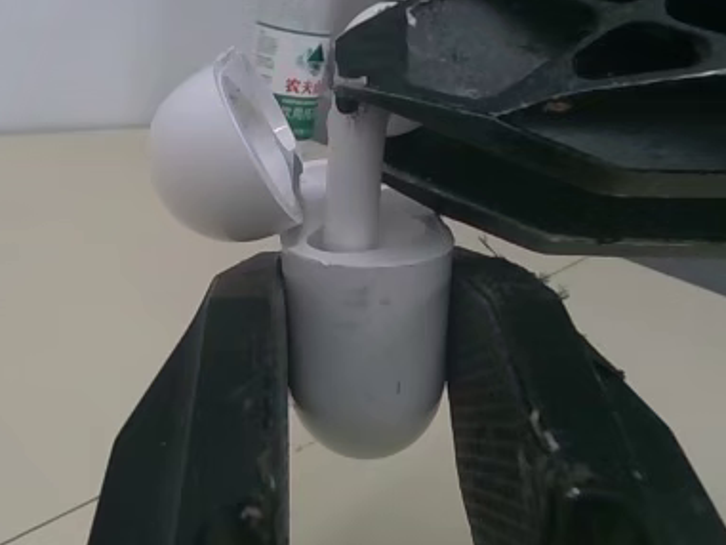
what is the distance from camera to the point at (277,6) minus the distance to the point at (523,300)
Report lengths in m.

0.518 m

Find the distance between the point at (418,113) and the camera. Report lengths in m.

0.076 m

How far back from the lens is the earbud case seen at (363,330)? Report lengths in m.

0.083 m

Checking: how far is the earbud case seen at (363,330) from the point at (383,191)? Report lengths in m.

0.018 m

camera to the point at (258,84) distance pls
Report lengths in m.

0.088 m

